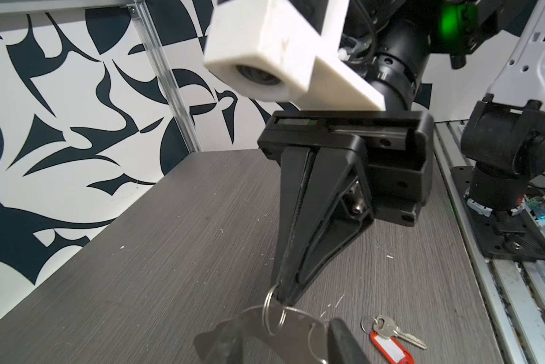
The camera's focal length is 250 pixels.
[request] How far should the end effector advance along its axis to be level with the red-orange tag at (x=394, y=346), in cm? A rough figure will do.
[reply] 10 cm.
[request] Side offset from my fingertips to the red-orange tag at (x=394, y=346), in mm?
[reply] Right 118 mm.
